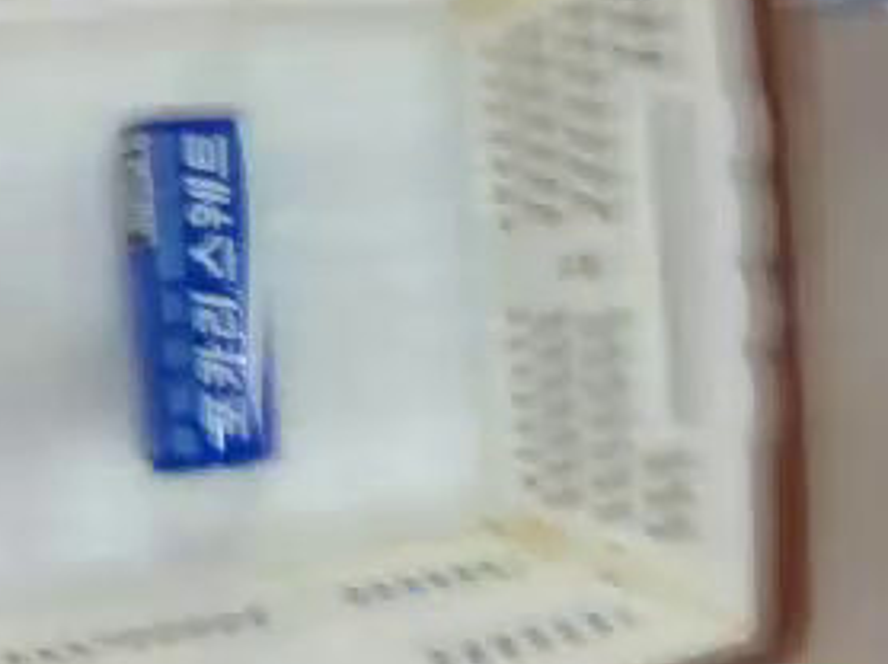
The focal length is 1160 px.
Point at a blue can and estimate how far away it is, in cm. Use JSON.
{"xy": [193, 292], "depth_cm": 42.1}
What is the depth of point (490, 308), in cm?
48.7
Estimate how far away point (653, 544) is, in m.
0.390
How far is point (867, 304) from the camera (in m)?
0.596
